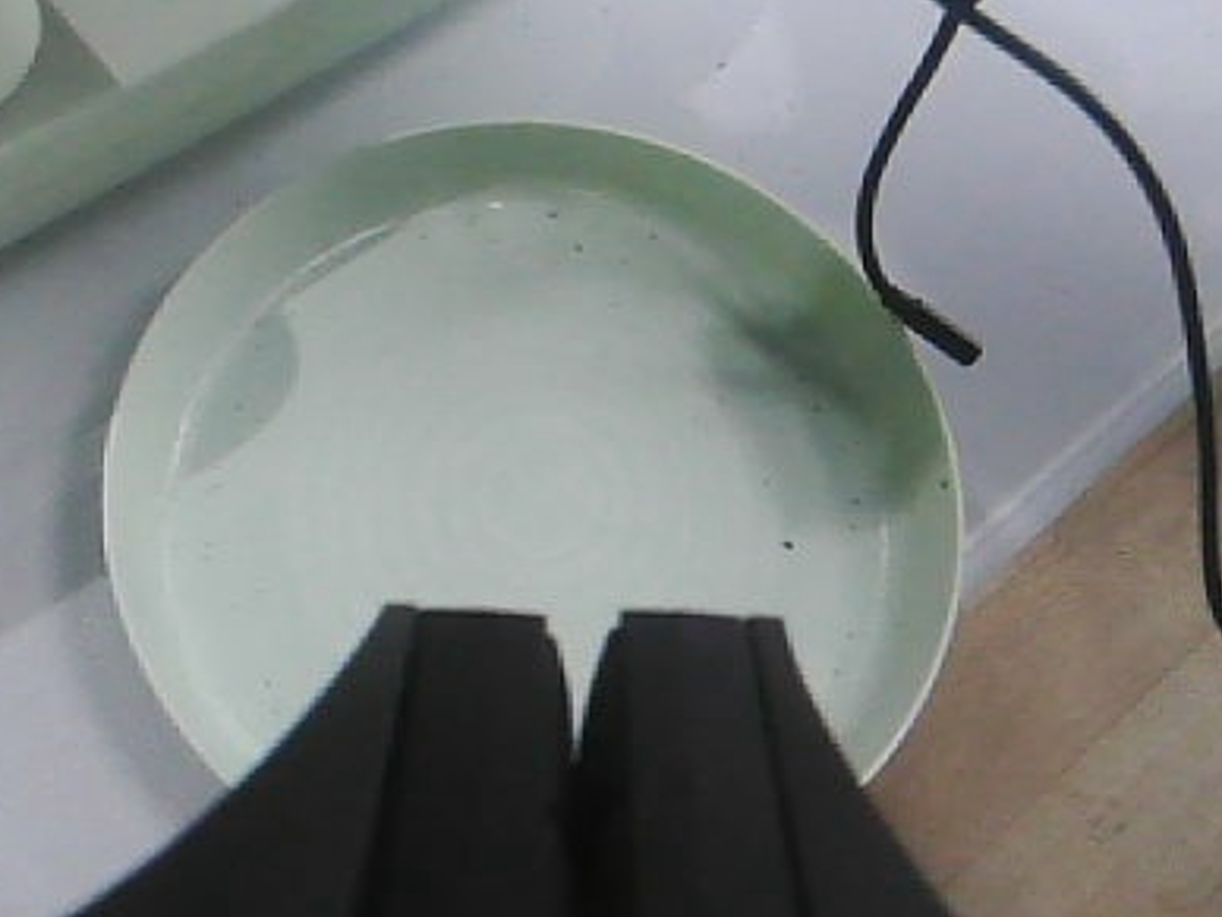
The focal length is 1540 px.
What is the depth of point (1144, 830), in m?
1.169
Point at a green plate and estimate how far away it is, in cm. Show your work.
Position in the image: (543, 370)
Edge pixels: (107, 454), (948, 446)
Span in the image = √((948 - 107)² + (454 - 446)²) = 841 px
Real span ≈ 18.5 cm
Distance = focal length × real span / span in the image = 1540 × 18.5 / 841 = 33.9 cm
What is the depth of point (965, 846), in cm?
114.6
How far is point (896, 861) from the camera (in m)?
0.085
